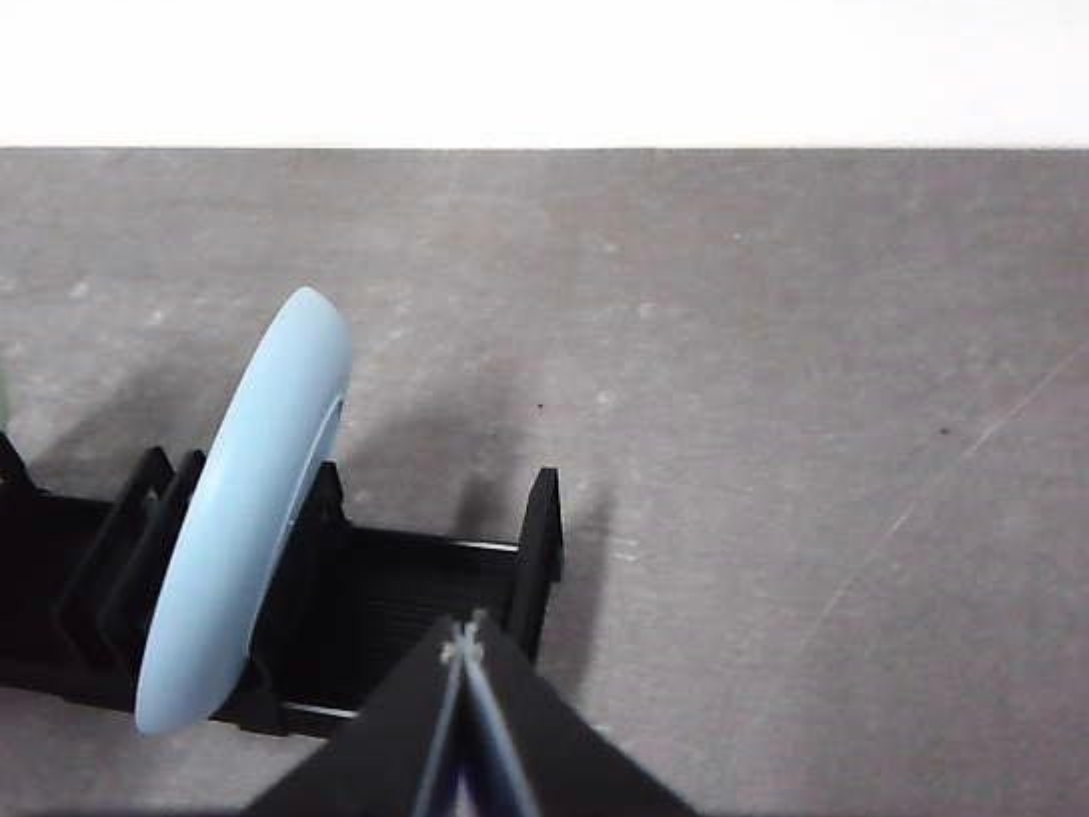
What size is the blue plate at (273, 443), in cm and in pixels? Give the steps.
Real size: about 17.7 cm
Opposite edges: (159, 731), (328, 303)
Size in pixels = sqrt((328 - 159)^2 + (731 - 303)^2) = 460 px
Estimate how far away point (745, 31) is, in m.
0.652
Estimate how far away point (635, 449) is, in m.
0.523
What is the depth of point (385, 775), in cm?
8.5
